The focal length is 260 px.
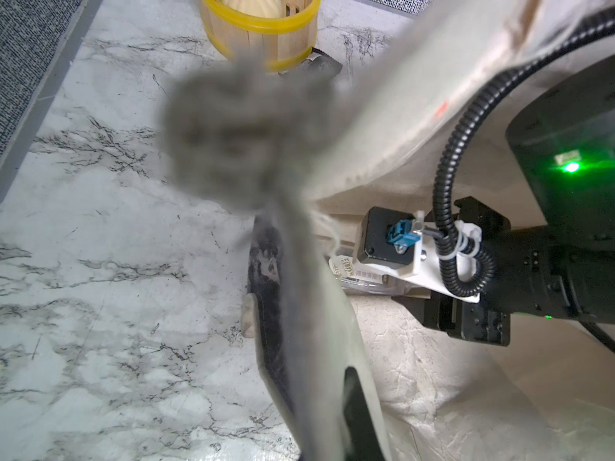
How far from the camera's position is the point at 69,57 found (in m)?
0.342

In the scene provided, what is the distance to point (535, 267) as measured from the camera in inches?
5.10

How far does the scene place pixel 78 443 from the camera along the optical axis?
0.782 feet

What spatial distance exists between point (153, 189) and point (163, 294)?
11.1 centimetres

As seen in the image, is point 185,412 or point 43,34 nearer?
point 185,412

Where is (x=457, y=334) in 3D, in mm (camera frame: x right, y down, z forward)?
(97, 63, 156)

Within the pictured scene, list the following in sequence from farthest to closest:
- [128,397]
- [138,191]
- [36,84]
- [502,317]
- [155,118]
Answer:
[36,84], [155,118], [138,191], [128,397], [502,317]

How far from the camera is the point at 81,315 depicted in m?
0.266

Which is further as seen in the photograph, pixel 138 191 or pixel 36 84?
pixel 36 84

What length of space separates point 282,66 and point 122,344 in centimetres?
35.9

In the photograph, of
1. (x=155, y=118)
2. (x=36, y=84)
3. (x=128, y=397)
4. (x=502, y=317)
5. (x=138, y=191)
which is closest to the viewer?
(x=502, y=317)

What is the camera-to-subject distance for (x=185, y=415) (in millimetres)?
250

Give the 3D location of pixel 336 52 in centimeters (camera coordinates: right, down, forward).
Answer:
(4.7, -25.9, 40.0)

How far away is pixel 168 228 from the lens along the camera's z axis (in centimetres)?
29.6

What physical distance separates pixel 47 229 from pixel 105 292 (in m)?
0.085

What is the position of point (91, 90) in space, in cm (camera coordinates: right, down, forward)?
(-25.1, -15.4, 33.3)

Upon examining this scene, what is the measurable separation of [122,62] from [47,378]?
0.332m

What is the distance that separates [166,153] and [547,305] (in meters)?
0.372

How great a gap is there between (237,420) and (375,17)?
22.63 inches

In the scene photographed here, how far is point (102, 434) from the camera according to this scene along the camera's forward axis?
9.49 inches

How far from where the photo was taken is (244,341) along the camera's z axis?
0.271 metres

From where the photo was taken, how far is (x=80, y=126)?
319 mm

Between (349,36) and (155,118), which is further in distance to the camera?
(349,36)
